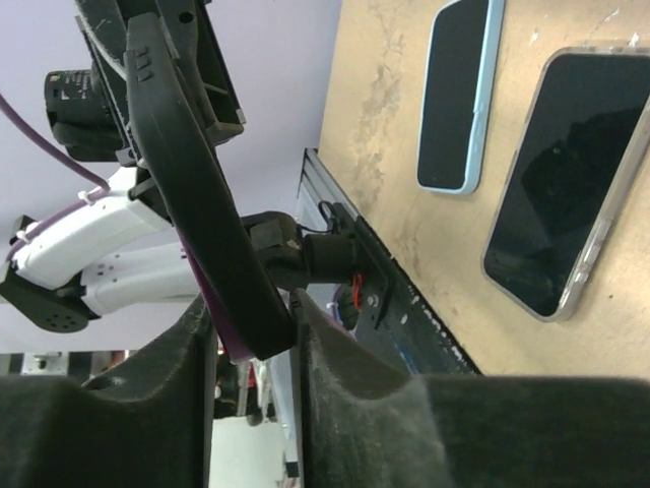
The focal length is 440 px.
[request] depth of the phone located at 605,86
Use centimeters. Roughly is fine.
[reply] 22 cm
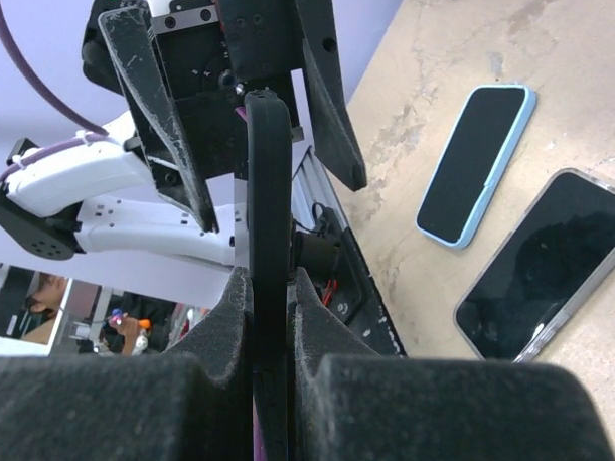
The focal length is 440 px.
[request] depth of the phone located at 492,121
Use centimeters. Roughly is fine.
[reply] 39 cm
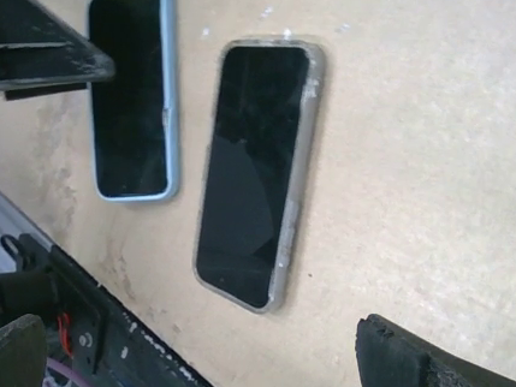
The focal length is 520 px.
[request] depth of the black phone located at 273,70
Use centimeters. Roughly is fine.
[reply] 28 cm
